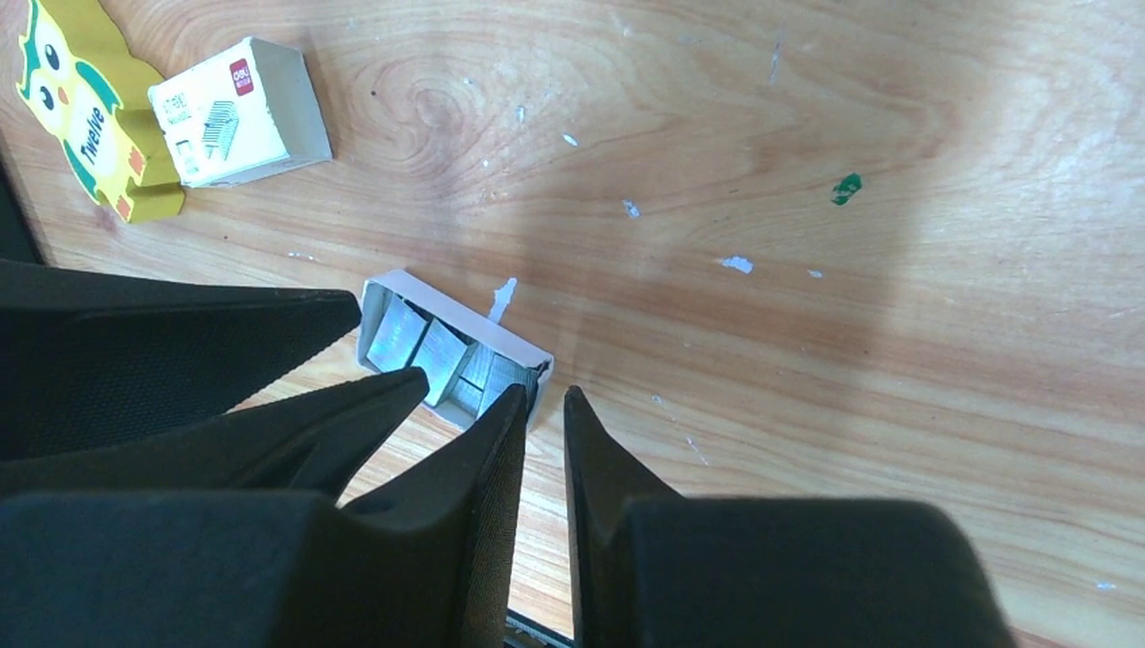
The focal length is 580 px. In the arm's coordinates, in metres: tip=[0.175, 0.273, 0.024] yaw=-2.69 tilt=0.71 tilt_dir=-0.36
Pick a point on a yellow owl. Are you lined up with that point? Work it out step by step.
Yellow owl: at (85, 84)
Going straight down, the gripper lands at: (553, 390)
Error right in the image ≈ -0.170 m
Error up in the image ≈ 0.077 m
Image right, in the arm's axes = (cos(yaw), sin(yaw)) = (cos(-2.69), sin(-2.69)) = (-0.900, -0.436)
Image up, in the arm's axes = (-sin(yaw), cos(yaw)) = (0.436, -0.900)
Move = error right × image right + error up × image up = -0.170 × (-0.900, -0.436) + 0.077 × (0.436, -0.900) = (0.187, 0.005) m
Goal = tip + move = (0.175, 0.273) + (0.187, 0.005) = (0.362, 0.278) m
Length of the move = √(0.187² + 0.005²) = 0.187 m
Lined up (within 0.02 m)? 0.187 ≥ 0.02, so no
